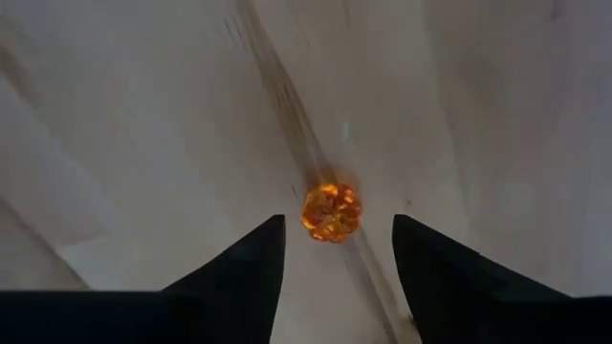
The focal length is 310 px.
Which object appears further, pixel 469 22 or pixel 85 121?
pixel 85 121

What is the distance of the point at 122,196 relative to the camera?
13.1 centimetres

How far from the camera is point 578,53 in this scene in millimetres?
94

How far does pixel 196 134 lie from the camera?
11.5 centimetres

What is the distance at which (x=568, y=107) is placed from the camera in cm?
10.2

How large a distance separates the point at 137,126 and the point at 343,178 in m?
0.080

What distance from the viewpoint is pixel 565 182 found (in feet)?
0.376

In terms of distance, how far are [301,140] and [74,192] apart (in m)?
0.102

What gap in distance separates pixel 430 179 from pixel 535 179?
0.126ft

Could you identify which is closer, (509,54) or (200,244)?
(509,54)

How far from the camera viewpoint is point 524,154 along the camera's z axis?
110 mm

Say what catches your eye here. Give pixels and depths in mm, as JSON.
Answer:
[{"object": "tiny orange trinket", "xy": [331, 212], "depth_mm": 119}]

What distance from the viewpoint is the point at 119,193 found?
131 millimetres

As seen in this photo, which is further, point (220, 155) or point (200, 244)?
point (200, 244)

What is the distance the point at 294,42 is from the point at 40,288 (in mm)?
185

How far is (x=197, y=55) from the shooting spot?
0.102 meters

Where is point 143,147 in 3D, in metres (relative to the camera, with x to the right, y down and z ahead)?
(-0.064, -0.010, 0.119)

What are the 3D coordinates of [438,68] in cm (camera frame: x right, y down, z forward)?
(4.1, -3.4, 9.9)
